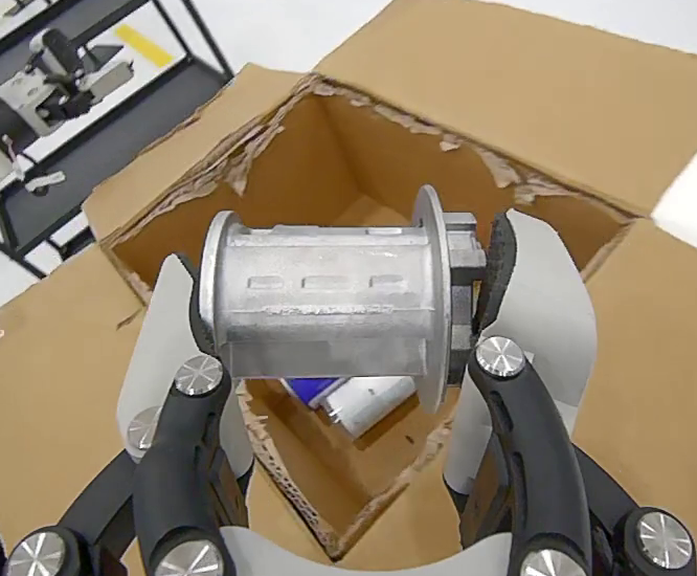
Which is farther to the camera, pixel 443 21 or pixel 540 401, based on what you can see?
pixel 443 21

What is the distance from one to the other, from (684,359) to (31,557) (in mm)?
238

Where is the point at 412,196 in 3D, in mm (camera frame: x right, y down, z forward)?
(50, -79, 451)

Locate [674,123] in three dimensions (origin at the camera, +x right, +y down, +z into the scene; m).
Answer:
(0.182, -0.091, 0.261)

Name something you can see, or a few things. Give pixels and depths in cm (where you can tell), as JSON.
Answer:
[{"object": "box", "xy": [691, 371], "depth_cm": 21.2}, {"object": "cylinder", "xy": [320, 310]}]

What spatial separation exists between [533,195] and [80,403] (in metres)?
0.30

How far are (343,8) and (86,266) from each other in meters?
2.19

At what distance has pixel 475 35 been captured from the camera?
0.36 m

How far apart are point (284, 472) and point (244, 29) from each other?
2.55 meters

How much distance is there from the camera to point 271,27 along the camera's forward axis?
7.553 ft

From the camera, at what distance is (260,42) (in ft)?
7.44

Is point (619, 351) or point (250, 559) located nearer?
point (250, 559)

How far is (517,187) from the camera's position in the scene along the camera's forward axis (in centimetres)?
31.5

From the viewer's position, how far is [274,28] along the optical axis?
2.29 metres

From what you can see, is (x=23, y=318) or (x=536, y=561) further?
(x=23, y=318)

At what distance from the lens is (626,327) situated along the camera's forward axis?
0.756 ft

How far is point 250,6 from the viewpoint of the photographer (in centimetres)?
248.1

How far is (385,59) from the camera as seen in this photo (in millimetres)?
390
